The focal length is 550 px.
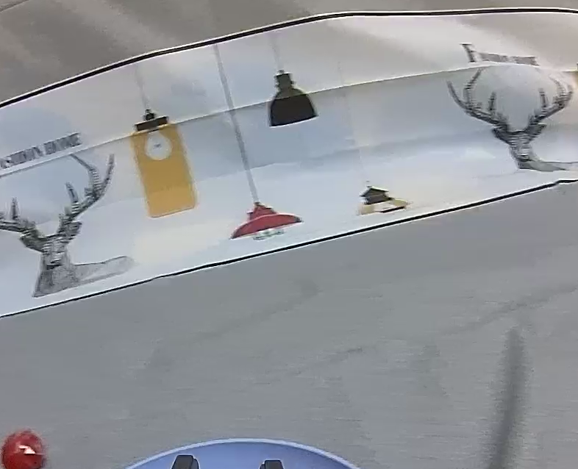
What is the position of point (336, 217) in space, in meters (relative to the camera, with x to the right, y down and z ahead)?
(0.054, -0.020, 0.631)

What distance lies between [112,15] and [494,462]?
0.62 metres

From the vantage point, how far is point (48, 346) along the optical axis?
0.47 metres

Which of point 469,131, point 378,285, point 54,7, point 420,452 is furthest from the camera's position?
point 469,131

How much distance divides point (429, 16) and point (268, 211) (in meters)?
0.33

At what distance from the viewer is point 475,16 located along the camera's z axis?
0.67m

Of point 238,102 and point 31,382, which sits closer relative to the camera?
point 31,382

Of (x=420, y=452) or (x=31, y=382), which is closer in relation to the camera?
(x=420, y=452)

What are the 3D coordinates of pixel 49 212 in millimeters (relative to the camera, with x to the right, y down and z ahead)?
(-295, -35, 645)

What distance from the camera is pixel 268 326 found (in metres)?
0.45

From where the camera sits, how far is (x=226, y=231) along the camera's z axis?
2.096 ft

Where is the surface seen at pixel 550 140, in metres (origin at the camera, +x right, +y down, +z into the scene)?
(0.361, -0.143, 0.698)

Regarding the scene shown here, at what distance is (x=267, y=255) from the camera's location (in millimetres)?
575

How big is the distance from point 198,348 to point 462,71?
1.586 feet

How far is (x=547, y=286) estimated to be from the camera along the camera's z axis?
44.2cm

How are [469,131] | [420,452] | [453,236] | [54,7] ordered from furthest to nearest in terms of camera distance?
[469,131] > [54,7] > [453,236] > [420,452]

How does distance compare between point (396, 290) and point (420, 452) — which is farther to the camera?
point (396, 290)

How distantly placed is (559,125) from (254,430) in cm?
60.4

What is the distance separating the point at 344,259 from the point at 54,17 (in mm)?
465

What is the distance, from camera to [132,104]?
64.5cm

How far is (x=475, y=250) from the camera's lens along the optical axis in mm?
516

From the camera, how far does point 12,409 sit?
38.9cm

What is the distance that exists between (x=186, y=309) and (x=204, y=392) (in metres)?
0.13
